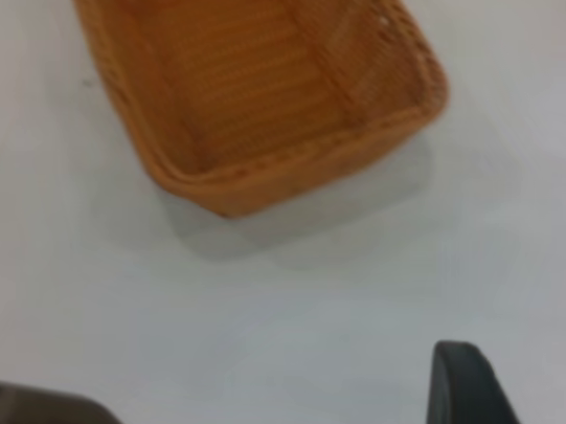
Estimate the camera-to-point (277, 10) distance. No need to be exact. 524 mm.
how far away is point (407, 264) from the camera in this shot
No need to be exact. 436 mm.
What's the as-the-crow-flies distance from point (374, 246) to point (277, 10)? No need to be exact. 215 mm.
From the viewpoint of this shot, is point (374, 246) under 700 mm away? Yes.
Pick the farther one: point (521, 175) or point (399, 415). Point (521, 175).
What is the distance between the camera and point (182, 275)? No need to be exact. 433 mm.
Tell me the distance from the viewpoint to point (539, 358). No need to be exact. 407 mm.
